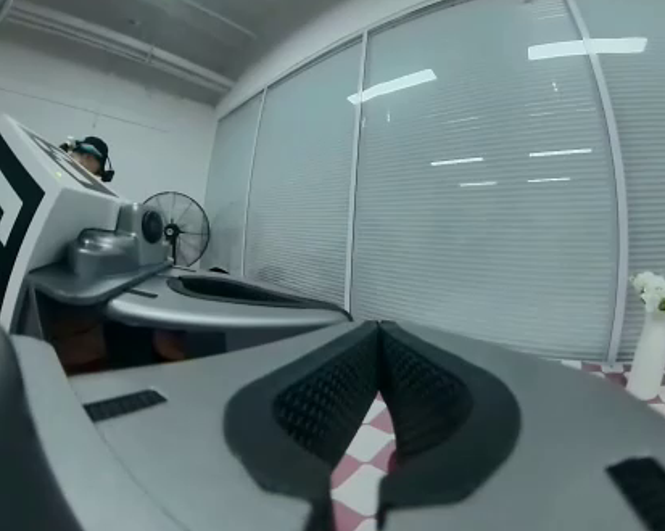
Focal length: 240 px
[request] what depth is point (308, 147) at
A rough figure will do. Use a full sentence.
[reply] The depth of point (308, 147) is 1.4 metres.
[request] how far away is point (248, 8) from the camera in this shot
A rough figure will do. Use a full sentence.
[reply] From the lens, point (248, 8) is about 1.7 metres away.
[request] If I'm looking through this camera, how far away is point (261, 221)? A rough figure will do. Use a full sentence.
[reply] The picture puts point (261, 221) at a depth of 1.7 metres.
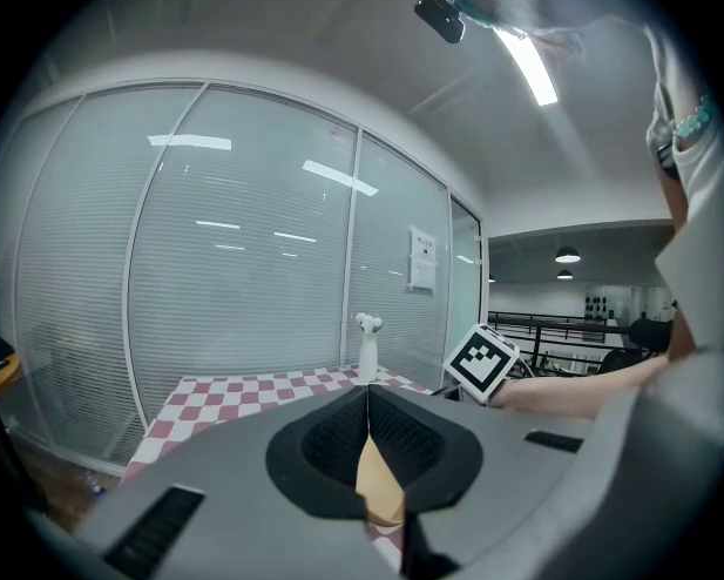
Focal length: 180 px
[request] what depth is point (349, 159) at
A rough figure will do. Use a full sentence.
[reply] The depth of point (349, 159) is 1.0 metres.
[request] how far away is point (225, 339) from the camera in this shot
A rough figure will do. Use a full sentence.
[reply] From the lens, point (225, 339) is about 0.7 metres away.
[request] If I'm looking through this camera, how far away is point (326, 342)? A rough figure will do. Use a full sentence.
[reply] The picture puts point (326, 342) at a depth of 0.9 metres.
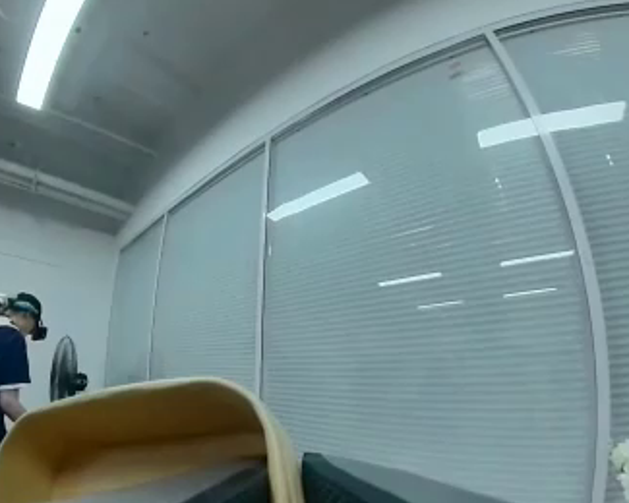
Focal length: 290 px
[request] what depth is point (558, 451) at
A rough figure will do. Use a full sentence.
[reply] The depth of point (558, 451) is 0.5 metres.
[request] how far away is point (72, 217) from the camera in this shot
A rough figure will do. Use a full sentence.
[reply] From the lens, point (72, 217) is about 2.5 metres away.
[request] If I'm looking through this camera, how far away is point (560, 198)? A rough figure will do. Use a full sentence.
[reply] The picture puts point (560, 198) at a depth of 0.7 metres.
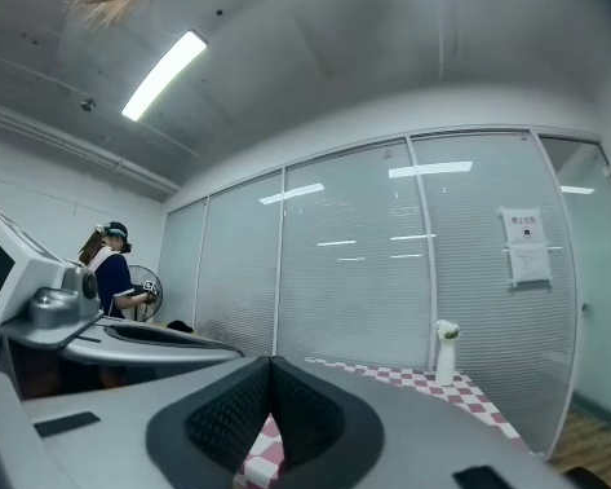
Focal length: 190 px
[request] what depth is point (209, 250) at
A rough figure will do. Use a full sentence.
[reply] The depth of point (209, 250) is 2.0 metres.
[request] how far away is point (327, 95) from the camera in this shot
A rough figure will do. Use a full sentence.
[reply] From the lens, point (327, 95) is about 1.8 metres away.
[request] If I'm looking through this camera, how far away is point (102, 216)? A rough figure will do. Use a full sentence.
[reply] The picture puts point (102, 216) at a depth of 1.8 metres.
